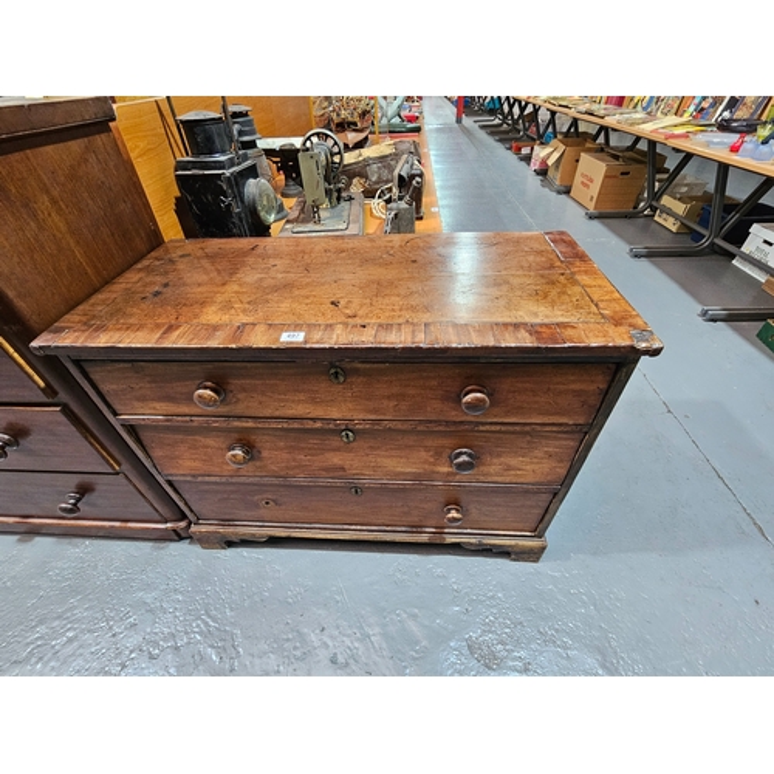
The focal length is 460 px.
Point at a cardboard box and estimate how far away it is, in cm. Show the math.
Pixel: (607, 181)
Opposite edges: (573, 184), (644, 178)
Span in pixels = sqrt((644 - 573)^2 + (184 - 178)^2) = 71 px
Real span ≈ 47.7 cm
Depth = focal length * real span / span in pixels = 460 * 47.7 / 71 = 309.0 cm
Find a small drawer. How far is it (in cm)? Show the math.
Pixel: (358, 389)
Opposite edges: (89, 375), (604, 393)
Span in pixels = sqrt((604 - 89)^2 + (393 - 375)^2) = 515 px
Real span ≈ 91.1 cm
Depth = focal length * real span / span in pixels = 460 * 91.1 / 515 = 81.4 cm
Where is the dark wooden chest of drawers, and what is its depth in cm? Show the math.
Pixel: (359, 381)
Opposite edges: (34, 344), (657, 353)
Span in pixels = sqrt((657 - 34)^2 + (353 - 344)^2) = 623 px
Real span ≈ 116.0 cm
Depth = focal length * real span / span in pixels = 460 * 116.0 / 623 = 85.7 cm
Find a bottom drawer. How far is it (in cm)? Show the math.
Pixel: (370, 505)
Opposite edges: (175, 486), (544, 508)
Span in pixels = sqrt((544 - 175)^2 + (508 - 486)^2) = 370 px
Real span ≈ 85.8 cm
Depth = focal length * real span / span in pixels = 460 * 85.8 / 370 = 106.7 cm
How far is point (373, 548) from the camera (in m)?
1.199
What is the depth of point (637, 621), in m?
1.048
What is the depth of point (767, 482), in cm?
128.7
